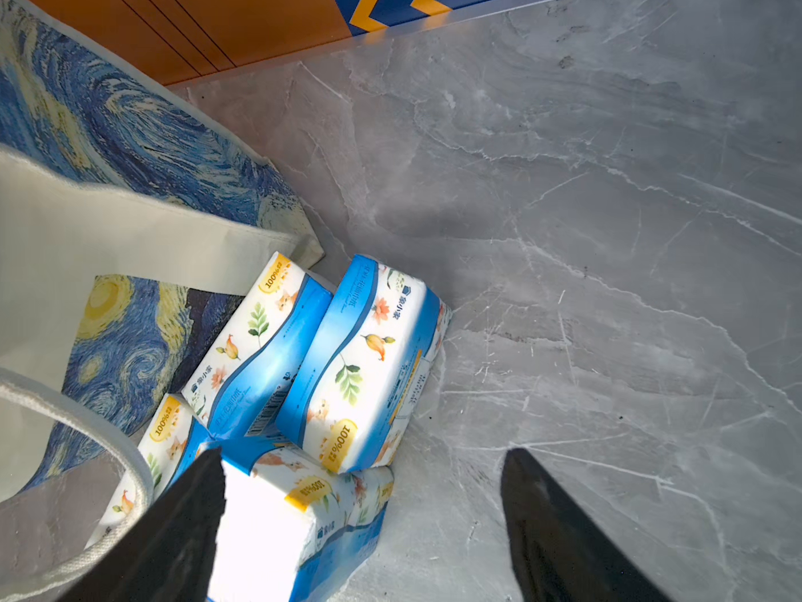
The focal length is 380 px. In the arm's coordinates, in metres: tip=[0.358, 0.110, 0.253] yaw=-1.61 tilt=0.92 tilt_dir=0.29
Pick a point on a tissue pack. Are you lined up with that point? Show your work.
Tissue pack: pixel (361, 377)
Where the gripper would land if it went straight down: (485, 436)
Error right in the picture ≈ -0.066 m
Error up in the picture ≈ 0.036 m
Picture right, in the arm's axes = (cos(yaw), sin(yaw)) = (cos(-1.61), sin(-1.61)) = (-0.039, -0.999)
Picture up, in the arm's axes = (-sin(yaw), cos(yaw)) = (0.999, -0.039)
Move = error right × picture right + error up × picture up = -0.066 × (-0.039, -0.999) + 0.036 × (0.999, -0.039) = (0.039, 0.065) m
Goal = tip + move = (0.358, 0.110) + (0.039, 0.065) = (0.397, 0.175) m
Distance to move = √(0.039² + 0.065²) = 0.076 m
Lined up (within 0.02 m)? 0.076 ≥ 0.02, so no
